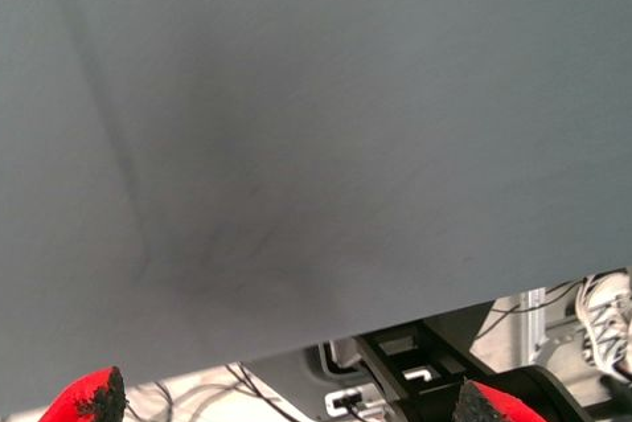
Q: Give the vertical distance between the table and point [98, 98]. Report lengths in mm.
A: around 0 mm
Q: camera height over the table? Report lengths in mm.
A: around 198 mm
